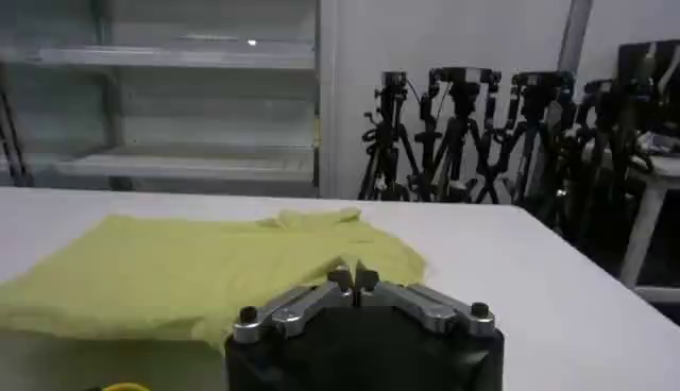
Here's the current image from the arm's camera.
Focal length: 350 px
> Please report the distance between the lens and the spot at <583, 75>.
~164.6cm
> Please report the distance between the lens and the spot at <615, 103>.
~123.9cm
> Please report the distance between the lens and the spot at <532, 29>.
~160.0cm
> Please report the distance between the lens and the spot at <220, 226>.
~57.8cm
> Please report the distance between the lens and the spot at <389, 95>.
~120.8cm
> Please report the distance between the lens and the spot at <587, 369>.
~31.5cm
